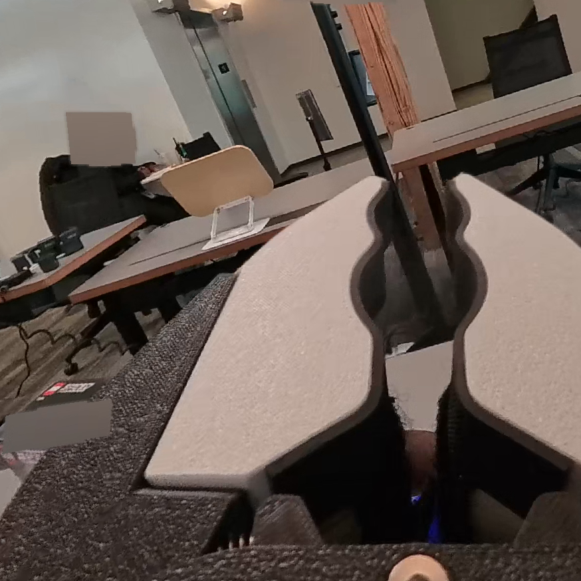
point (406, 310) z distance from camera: 222.6 cm.
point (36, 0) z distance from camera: 466.7 cm.
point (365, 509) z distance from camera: 34.8 cm.
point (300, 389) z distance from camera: 7.8 cm.
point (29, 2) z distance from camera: 468.8 cm.
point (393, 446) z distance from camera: 37.3 cm.
